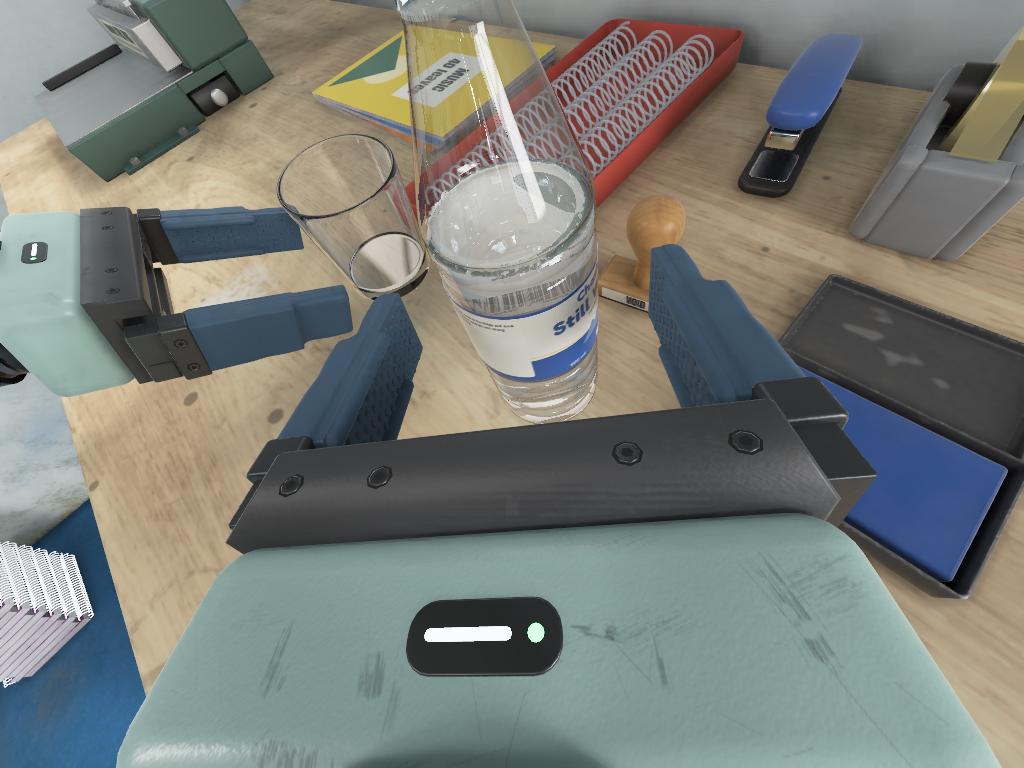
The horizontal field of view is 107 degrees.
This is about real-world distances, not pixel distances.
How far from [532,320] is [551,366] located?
0.117 ft

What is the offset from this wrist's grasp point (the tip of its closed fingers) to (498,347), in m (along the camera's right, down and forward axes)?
(-0.011, 0.017, 0.010)

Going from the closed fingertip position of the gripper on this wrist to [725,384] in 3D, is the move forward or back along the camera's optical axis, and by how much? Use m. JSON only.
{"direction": "back", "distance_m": 0.069}

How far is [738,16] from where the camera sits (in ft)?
1.174

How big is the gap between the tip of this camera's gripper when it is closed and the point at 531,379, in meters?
0.042

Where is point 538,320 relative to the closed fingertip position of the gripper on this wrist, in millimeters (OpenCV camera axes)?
(5, 8, -8)

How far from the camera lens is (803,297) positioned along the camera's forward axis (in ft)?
0.795

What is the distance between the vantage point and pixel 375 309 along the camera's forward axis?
0.456ft

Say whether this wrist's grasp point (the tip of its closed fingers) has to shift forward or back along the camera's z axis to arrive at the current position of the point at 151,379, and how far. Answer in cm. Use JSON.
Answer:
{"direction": "forward", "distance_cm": 4.3}

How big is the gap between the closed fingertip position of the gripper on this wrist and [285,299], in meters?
0.133

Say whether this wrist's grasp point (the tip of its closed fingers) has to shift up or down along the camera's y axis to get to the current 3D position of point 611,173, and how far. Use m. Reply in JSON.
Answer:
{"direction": "up", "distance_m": 0.136}

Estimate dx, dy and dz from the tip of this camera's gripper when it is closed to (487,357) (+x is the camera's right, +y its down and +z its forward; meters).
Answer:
(-0.016, 0.020, 0.026)

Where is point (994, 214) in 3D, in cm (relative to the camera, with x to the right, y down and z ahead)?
(25.8, -9.1, 20.2)

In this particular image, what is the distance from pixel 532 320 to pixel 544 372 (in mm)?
39

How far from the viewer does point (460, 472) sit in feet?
0.213

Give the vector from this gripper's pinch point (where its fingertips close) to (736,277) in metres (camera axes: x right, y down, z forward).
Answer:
(0.149, -0.041, 0.110)

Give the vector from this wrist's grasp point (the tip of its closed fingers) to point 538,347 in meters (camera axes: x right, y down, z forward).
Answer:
(0.006, 0.017, 0.007)

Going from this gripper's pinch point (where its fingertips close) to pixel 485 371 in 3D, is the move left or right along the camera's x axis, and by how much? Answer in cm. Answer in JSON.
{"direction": "left", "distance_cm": 2.4}

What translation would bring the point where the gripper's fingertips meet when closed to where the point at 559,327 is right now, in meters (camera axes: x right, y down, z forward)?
(0.014, 0.010, 0.000)

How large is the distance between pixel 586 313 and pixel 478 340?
0.047 meters
